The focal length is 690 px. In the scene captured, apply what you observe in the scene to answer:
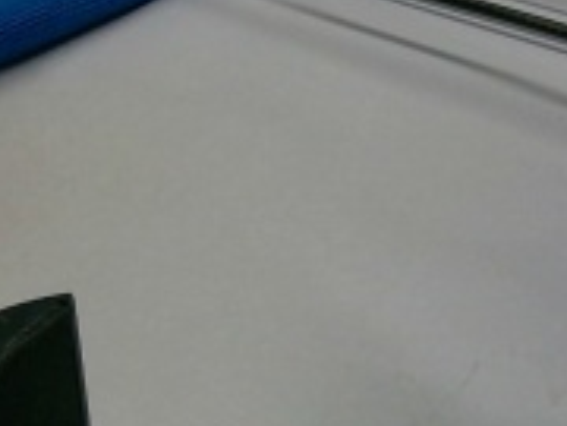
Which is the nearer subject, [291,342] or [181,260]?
[291,342]

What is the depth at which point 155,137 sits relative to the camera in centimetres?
24.2

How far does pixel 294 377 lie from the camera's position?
16.3cm

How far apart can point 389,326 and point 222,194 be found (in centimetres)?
7.3

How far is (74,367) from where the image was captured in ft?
0.284

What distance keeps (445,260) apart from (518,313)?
0.024 metres

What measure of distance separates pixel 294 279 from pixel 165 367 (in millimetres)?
40

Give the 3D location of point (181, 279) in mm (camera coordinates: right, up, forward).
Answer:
(-28, -19, 194)

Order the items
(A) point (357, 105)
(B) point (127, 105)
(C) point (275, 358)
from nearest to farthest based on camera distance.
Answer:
1. (C) point (275, 358)
2. (A) point (357, 105)
3. (B) point (127, 105)

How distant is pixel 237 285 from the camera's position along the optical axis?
18.7cm

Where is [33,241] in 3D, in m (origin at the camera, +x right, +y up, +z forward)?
(-0.077, -0.009, 0.221)

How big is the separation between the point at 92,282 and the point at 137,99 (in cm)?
8.4

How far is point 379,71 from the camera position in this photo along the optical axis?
0.769 feet

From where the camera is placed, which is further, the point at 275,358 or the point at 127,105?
the point at 127,105

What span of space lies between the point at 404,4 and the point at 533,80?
6.7 cm

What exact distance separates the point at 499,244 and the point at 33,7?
0.711ft

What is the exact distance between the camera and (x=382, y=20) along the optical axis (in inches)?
10.03

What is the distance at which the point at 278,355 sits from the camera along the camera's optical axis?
6.62 inches

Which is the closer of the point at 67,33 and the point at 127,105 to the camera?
the point at 127,105

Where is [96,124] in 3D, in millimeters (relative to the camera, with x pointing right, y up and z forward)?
(-66, 31, 255)

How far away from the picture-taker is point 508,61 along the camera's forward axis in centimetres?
22.1

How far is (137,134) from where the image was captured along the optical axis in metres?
0.245

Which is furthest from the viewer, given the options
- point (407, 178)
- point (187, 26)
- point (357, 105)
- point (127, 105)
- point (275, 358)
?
point (187, 26)
